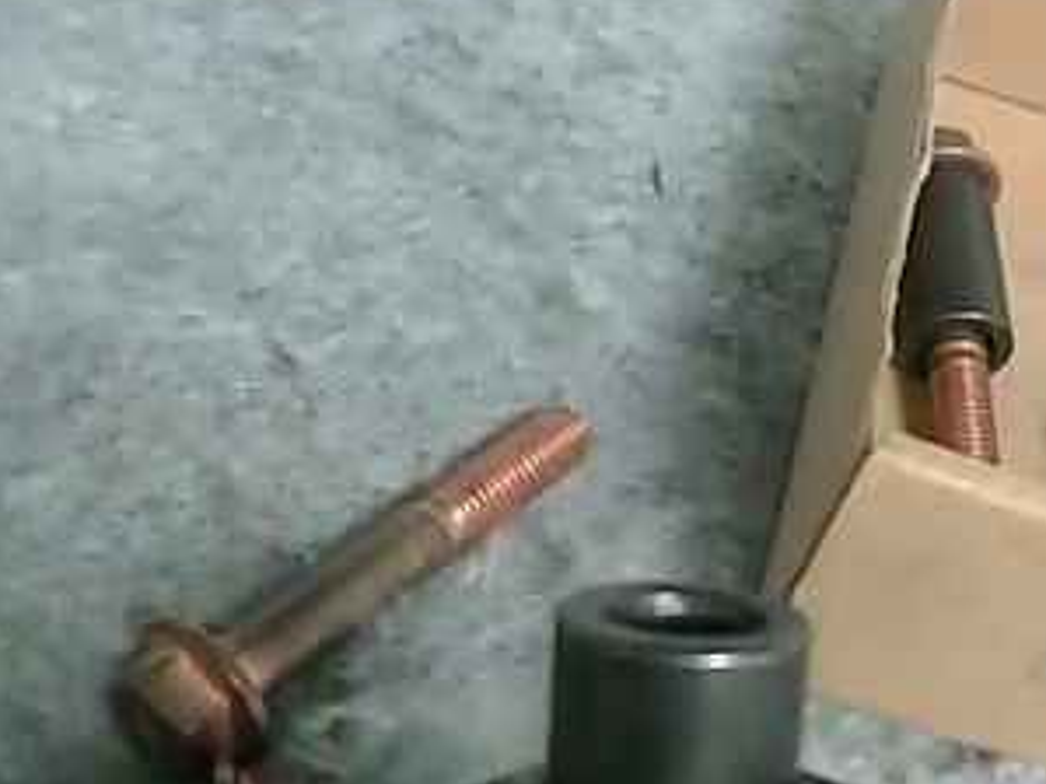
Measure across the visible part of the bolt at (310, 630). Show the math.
Physical span ≈ 5.8 cm
Edges: (127, 735), (523, 510)
Span in the image = √((523 − 127)² + (735 − 510)²) = 455 px
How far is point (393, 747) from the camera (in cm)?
19.4
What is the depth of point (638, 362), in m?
0.242
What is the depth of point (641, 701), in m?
0.110
